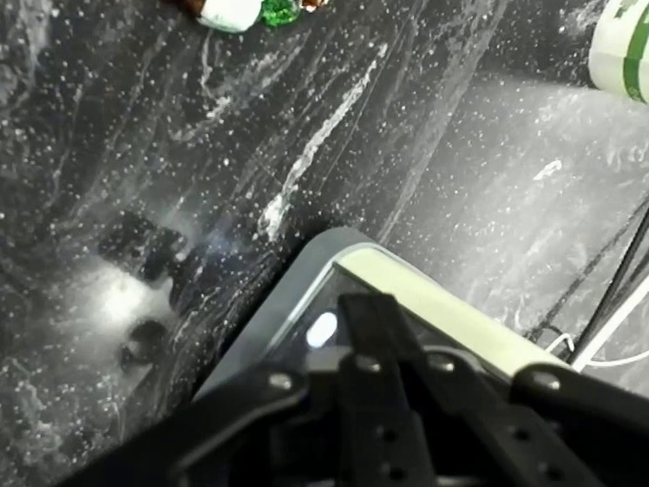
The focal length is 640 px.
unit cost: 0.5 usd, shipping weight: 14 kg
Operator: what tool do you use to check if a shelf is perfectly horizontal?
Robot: a spirit level
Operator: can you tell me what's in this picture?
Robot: a black gripper reaches over a grey and cream device on a dark, white-streaked marble-look surface, with some cables on the right and parts of a few colourful items along the top.
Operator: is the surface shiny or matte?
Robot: it's shiny, with a bright light reflecting off it on the left.
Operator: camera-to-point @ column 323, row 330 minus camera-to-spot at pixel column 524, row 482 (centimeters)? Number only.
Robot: 19.4
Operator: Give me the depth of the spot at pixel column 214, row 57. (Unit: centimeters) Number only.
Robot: 24.2
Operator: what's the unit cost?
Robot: 0.5 usd
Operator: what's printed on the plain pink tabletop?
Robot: the tabletop isn't pink, it's dark with white streaks and speckles.
